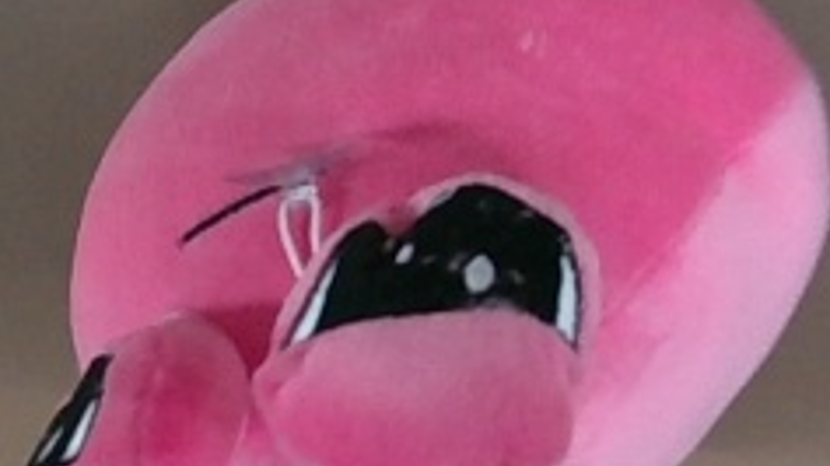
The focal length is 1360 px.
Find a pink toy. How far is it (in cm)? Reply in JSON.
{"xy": [453, 233], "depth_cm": 21.0}
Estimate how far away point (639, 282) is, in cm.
24.8
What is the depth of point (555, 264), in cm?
20.5
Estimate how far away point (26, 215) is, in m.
0.435
